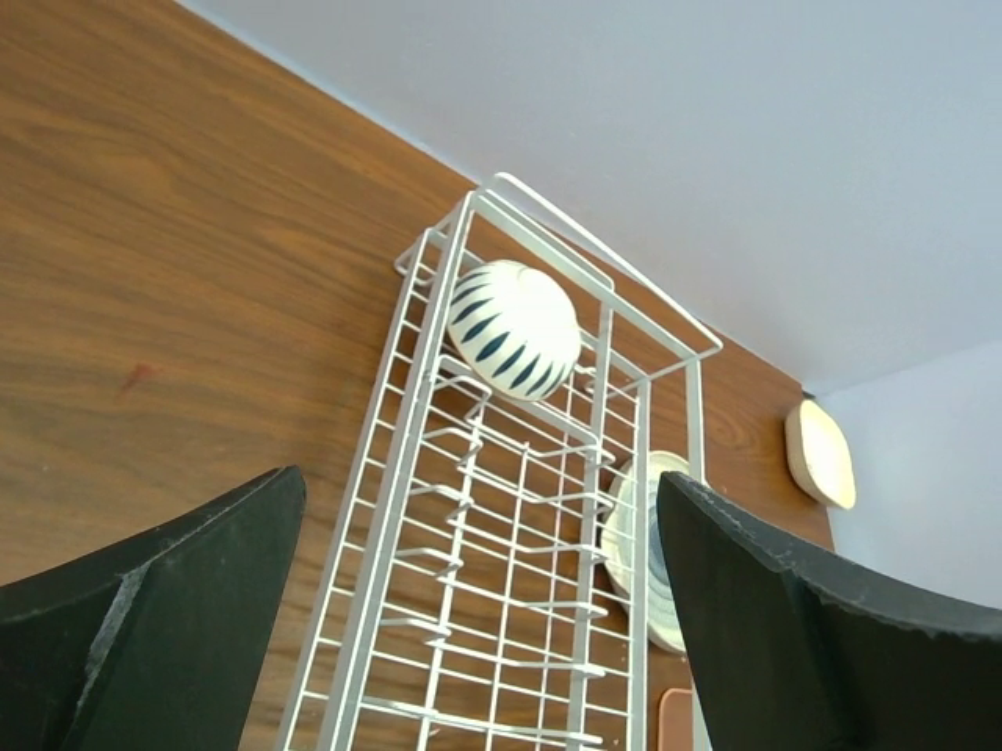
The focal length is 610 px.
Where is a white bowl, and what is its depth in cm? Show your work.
Pixel: (512, 321)
Edges: (464, 276), (566, 377)
Span in the image = √((566 - 464)² + (377 - 276)²) = 144 px
True span ≈ 10.2 cm
Depth = focal length × true span / span in the image = 610 × 10.2 / 144 = 43.2 cm
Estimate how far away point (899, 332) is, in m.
0.827
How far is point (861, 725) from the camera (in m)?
0.063
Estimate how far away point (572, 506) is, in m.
0.536
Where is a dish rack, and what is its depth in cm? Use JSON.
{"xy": [467, 626], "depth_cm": 42.8}
